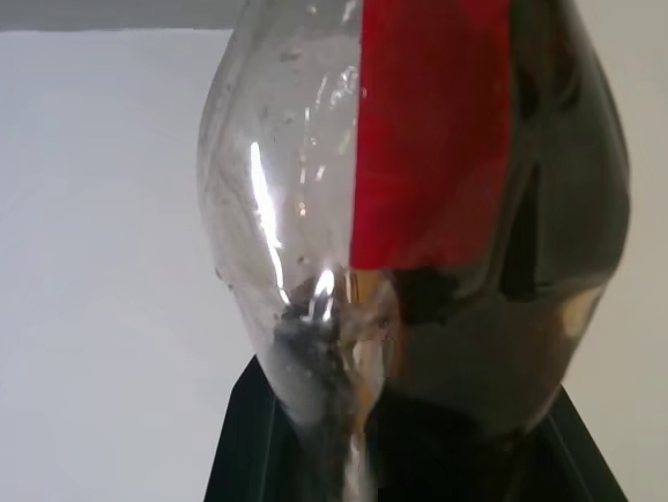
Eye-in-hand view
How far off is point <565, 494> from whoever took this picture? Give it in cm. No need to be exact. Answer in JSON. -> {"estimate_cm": 6}
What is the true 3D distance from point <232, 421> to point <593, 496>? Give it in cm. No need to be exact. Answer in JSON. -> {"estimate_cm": 5}
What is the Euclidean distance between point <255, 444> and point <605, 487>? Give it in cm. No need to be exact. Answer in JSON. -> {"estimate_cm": 5}
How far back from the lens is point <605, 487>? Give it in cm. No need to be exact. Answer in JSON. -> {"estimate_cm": 6}
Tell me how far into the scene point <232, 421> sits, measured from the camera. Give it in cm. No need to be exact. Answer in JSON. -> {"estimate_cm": 7}
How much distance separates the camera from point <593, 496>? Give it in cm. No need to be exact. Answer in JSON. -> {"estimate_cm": 6}
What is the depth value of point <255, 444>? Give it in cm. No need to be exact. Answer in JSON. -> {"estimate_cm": 6}
